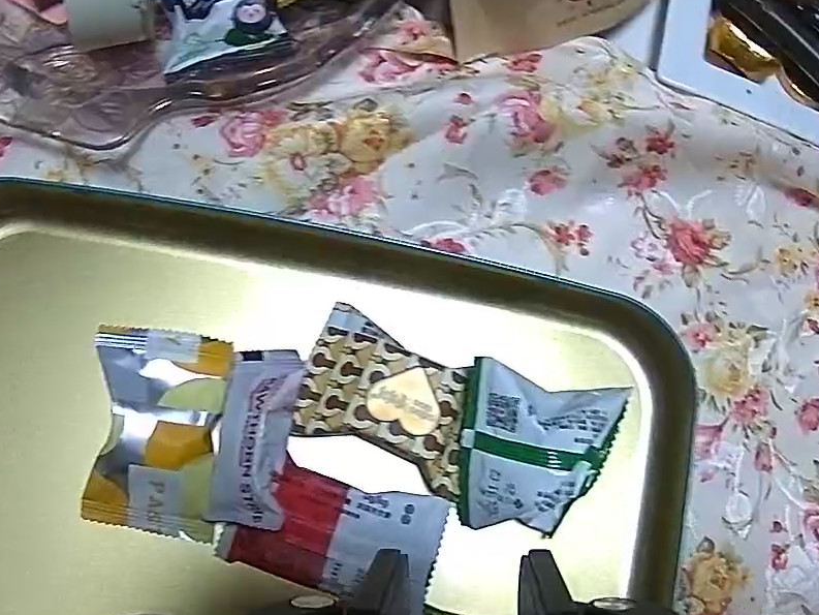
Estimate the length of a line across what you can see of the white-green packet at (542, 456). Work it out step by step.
Actual size ≈ 5.4 cm
Edge pixels: (460, 438), (599, 469)
Apparent size = sqrt((599 - 460)^2 + (469 - 438)^2) = 142 px
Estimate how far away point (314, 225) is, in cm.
27.0
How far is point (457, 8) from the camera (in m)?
0.292
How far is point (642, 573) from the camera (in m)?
0.291
